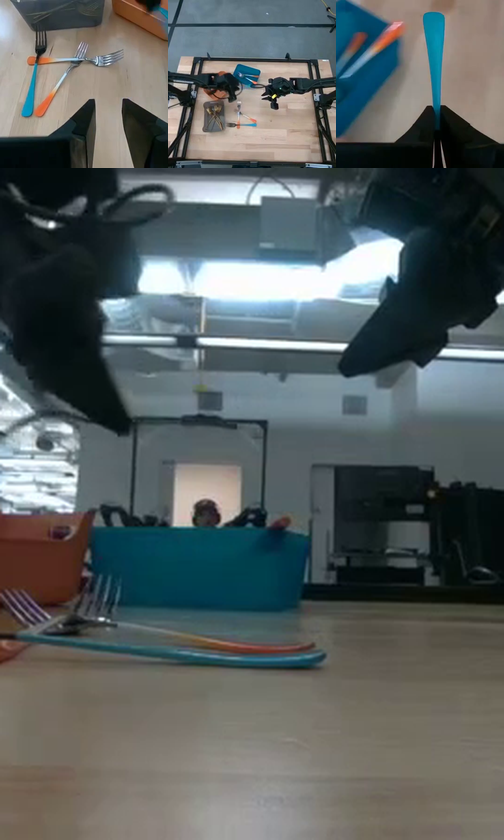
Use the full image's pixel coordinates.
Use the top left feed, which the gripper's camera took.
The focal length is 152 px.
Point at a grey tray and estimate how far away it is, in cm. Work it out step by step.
Location: (61, 14)
Edge pixels: (21, 15), (102, 15)
Apparent size = 102 - 21 = 81 px
True size: about 17.6 cm
Depth = focal length * true size / apparent size = 152 * 17.6 / 81 = 33.0 cm
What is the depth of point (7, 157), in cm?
3.7
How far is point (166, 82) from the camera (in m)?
0.290
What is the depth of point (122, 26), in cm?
36.0
